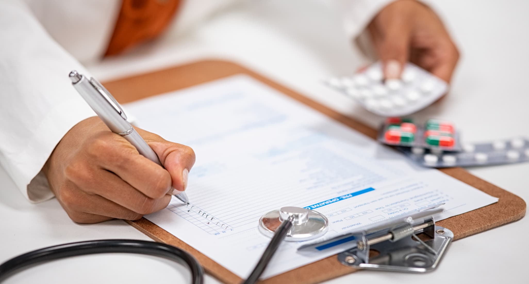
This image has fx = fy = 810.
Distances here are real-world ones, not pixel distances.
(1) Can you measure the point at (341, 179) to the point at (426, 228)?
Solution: 9.8 cm
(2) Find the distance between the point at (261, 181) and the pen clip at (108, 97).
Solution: 15.5 cm
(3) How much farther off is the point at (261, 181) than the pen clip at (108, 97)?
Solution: 9.6 cm
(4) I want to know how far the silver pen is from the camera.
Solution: 56.0 cm
